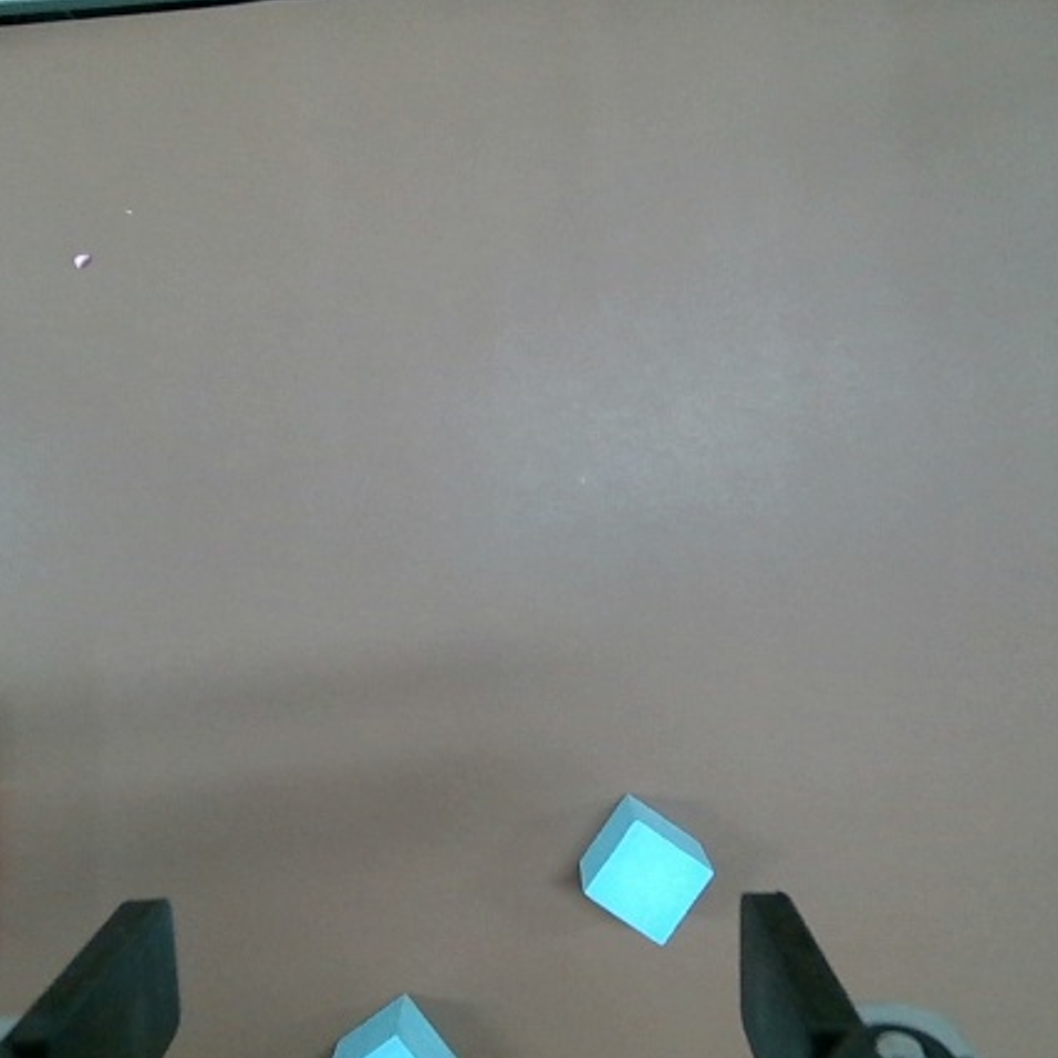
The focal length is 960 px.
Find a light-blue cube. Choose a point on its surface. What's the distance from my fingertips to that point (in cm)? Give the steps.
Where the fingertips would meet: pixel (460, 908), depth: about 16.4 cm
Light-blue cube: pixel (647, 870), depth: about 59.8 cm
Forward = object depth - fingertip depth = 59.8 - 16.4 = 43.4 cm
Right of the fingertips: about 8.8 cm
Down from the fingertips: about 13.5 cm
Total distance = sqrt(forward^2 + right^2 + down^2) = sqrt(43.4^2 + 8.8^2 + 13.5^2) = 46.3 cm
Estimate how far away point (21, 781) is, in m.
0.66
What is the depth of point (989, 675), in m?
0.65
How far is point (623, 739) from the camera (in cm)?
65.3
